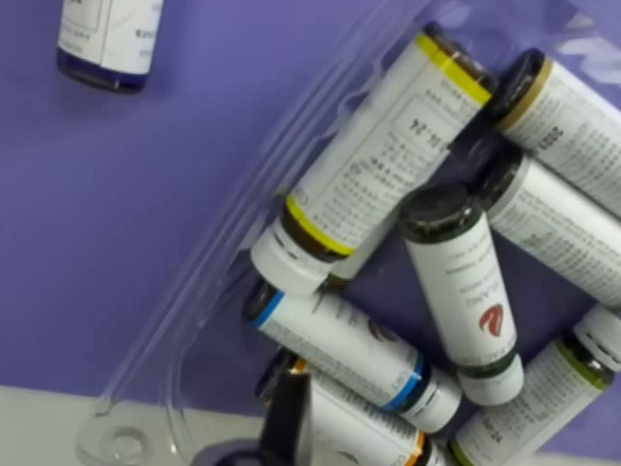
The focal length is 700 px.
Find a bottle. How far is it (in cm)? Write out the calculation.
Position in the image: (580, 361)
Edges: (526, 377), (567, 422)
Span in pixels = √((567 - 526)² + (422 - 377)²) = 61 px
Physical span ≈ 2.1 cm
Distance = focal length × physical span / span in pixels = 700 × 2.1 / 61 = 24.1 cm
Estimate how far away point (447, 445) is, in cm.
25.8
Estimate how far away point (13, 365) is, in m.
0.254
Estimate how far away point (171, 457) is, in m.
0.275
